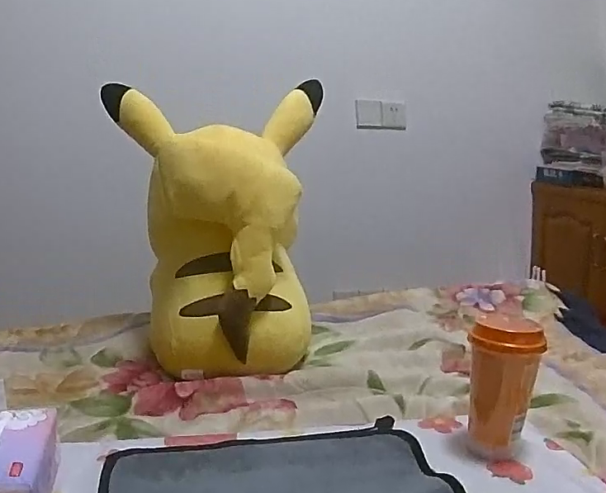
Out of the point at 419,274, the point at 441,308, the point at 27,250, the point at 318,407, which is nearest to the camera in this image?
the point at 318,407

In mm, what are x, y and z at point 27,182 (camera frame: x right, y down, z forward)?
(-793, -211, 1679)

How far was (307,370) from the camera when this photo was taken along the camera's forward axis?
2.793ft

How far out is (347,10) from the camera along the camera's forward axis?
187.8 centimetres

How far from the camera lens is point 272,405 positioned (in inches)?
29.35

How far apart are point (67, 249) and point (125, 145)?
356 millimetres

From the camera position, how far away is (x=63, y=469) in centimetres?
52.6

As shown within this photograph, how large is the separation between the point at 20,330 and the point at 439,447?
2.559ft

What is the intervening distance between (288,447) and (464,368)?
16.25 inches

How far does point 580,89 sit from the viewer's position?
6.937ft

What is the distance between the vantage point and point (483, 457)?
58.7cm

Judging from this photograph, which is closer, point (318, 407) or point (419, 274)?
point (318, 407)

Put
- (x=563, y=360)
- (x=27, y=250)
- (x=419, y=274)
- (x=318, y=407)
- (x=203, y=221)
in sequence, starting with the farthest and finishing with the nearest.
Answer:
(x=419, y=274)
(x=27, y=250)
(x=563, y=360)
(x=203, y=221)
(x=318, y=407)

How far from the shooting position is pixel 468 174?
2.059 metres

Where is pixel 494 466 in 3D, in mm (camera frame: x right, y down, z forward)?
(198, 207, 566)

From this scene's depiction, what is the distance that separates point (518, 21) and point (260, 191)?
1663 mm

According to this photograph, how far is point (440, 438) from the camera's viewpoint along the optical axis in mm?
630

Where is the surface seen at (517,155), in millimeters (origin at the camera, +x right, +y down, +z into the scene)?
(766, -345, 2091)

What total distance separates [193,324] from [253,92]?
1.173 m

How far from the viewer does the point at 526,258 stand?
2.167 meters

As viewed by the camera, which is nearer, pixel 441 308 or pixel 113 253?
pixel 441 308

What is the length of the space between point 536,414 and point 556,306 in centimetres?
50.7

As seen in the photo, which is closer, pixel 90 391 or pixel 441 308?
pixel 90 391
